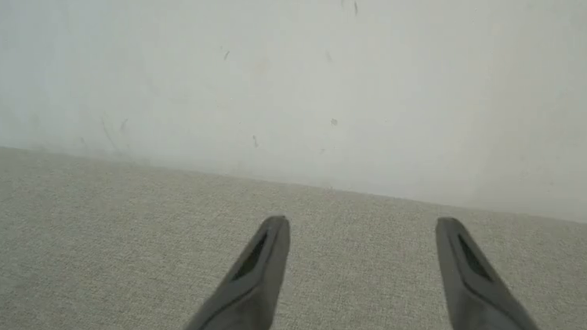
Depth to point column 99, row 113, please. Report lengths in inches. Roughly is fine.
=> Close to 26 in.
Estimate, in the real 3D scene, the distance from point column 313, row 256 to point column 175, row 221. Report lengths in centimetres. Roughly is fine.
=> About 15 cm, straight-line.
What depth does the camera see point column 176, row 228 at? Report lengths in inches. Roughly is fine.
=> Around 16 in.
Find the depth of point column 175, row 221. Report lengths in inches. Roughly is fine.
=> Around 16 in.
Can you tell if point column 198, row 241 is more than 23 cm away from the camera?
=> Yes.
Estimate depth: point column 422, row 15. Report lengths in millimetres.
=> 432 mm or so.
